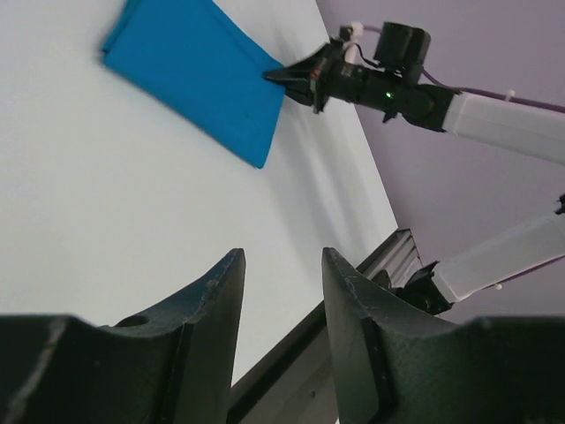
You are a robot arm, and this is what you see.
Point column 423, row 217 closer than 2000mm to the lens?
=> Yes.
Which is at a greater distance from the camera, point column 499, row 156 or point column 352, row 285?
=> point column 499, row 156
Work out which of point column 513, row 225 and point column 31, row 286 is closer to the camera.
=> point column 31, row 286
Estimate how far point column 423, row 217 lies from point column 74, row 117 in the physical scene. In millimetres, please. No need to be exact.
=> 763
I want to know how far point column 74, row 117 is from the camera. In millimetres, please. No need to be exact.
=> 323
